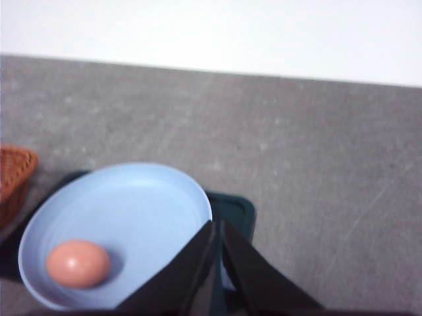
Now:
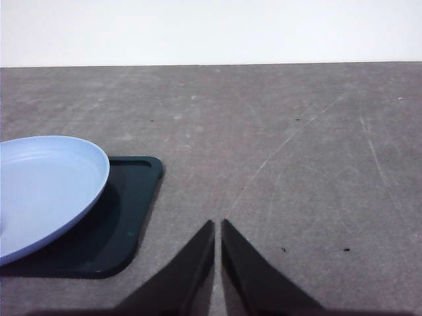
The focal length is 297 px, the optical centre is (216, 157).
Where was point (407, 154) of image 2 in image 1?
out of view
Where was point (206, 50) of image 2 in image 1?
[292, 63]
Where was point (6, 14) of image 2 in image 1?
[102, 12]
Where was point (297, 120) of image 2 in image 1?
[391, 167]
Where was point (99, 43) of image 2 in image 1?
[185, 48]
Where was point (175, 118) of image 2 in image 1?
[261, 147]
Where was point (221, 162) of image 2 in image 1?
[312, 214]
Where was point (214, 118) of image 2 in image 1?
[301, 153]
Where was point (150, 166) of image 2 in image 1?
[243, 210]
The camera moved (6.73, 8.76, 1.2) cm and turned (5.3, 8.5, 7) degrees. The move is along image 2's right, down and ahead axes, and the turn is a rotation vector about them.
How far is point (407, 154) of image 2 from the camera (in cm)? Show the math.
Same point in image 1: out of view, so can't triangulate
Depth by eye ≈ 37.7 cm
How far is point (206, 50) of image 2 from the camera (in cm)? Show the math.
Same point in image 1: (292, 63)
Lens distortion: small
Without the rotation = (292, 63) rotated by (-5.3, -8.5, -7) degrees = (236, 89)
Shift in y = 89 - 50 = 39 px
Pixels from centre = 89 - 157 = -68 px
Depth = (focal length · move down - pixels from centre · move ahead) / shift = (297 · 8.76 - (-68) · 1.2) / 39 = (2601.72 - (-81.6)) / 39 = 2683.32 / 39 = 68.8 cm
